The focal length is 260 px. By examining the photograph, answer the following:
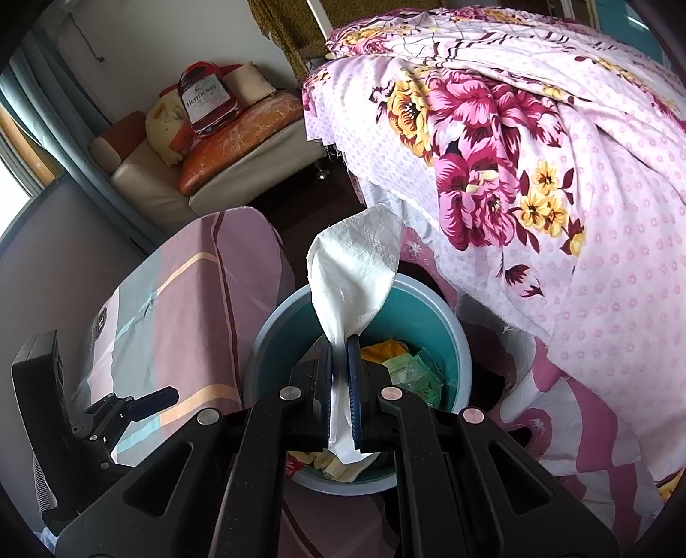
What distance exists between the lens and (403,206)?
43.8 centimetres

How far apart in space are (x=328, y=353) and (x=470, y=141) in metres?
0.205

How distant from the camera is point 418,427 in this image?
0.061 metres

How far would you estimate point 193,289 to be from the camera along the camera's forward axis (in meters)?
0.305

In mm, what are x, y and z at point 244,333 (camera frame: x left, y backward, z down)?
(123, -322, 72)

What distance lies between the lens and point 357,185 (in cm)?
60.8

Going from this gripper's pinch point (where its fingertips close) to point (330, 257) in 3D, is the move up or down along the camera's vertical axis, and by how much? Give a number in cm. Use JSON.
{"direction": "up", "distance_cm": 4.6}

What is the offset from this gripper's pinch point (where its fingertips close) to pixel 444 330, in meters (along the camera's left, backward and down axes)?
(-0.104, -0.116, 0.017)

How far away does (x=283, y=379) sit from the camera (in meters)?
0.314

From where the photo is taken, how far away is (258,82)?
42.26 inches

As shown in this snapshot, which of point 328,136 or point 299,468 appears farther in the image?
point 328,136

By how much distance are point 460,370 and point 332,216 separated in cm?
95.3

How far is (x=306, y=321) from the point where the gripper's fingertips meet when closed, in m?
0.203

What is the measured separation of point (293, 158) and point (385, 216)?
104.5 cm

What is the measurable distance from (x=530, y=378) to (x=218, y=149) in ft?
3.931

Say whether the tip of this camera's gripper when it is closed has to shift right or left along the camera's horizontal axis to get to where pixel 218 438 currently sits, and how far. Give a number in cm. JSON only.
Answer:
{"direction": "left", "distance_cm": 3.5}

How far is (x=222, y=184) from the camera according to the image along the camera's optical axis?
981mm

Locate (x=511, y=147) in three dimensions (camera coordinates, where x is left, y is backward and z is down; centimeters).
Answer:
(-13.5, -15.5, -10.1)

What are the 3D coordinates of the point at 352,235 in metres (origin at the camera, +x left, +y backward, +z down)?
(-0.007, -0.131, -0.021)

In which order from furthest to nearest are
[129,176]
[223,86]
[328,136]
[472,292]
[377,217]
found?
[223,86]
[129,176]
[328,136]
[472,292]
[377,217]

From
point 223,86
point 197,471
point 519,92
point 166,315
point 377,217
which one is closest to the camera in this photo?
point 197,471

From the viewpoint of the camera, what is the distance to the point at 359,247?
5.05 inches

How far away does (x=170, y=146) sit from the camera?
1.024 m

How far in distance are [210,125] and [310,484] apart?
138.3cm

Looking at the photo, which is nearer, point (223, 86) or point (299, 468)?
point (299, 468)

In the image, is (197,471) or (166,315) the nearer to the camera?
(197,471)

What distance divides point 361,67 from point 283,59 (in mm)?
1293
